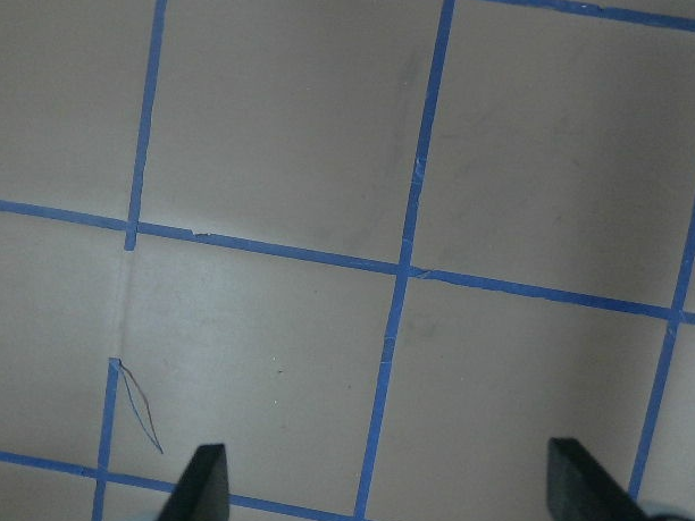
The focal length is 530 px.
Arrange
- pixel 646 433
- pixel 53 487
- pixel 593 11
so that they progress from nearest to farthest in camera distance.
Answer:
pixel 593 11 → pixel 646 433 → pixel 53 487

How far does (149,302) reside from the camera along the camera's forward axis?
1.584 ft

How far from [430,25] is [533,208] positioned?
0.177m

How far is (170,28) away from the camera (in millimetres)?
453

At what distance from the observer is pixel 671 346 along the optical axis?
0.465 metres

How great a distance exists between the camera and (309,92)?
1.489 ft

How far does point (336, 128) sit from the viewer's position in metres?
0.456

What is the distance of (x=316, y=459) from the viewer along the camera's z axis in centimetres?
49.2

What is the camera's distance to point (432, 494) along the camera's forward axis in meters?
0.490

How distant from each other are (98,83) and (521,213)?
388 millimetres

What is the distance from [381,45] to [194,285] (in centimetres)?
26.6

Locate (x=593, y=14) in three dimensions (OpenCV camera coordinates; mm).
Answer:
(202, -203, 435)

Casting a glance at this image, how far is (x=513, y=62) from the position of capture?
0.443 metres

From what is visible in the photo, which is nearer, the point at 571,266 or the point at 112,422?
the point at 571,266

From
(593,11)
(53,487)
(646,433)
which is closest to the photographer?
(593,11)

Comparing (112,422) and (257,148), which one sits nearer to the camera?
(257,148)

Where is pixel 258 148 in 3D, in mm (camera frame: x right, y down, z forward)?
(-78, -98, 462)

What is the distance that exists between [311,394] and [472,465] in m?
0.163

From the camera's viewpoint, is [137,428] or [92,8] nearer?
[92,8]

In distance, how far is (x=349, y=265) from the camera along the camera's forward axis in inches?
18.51

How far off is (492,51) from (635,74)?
12.0 centimetres

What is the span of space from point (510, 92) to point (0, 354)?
52.4 cm

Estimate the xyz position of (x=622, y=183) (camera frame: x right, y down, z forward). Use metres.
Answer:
(0.234, -0.066, 0.450)
